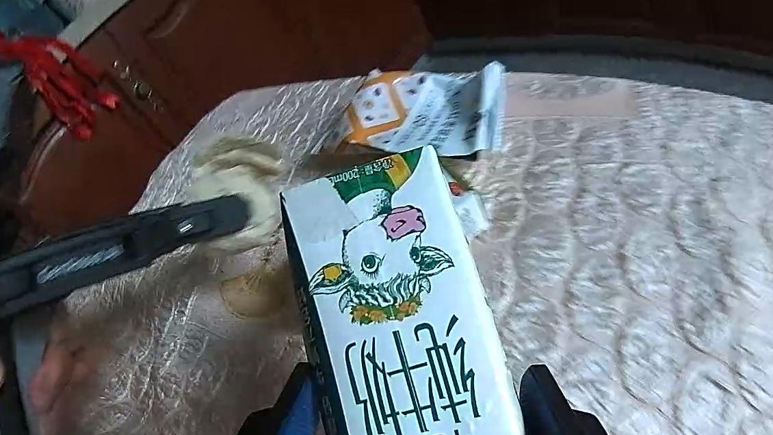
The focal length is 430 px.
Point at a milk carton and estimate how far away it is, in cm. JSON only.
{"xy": [403, 327], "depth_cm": 10.1}
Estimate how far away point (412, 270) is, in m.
0.10
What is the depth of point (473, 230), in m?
0.20
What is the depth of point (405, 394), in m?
0.10
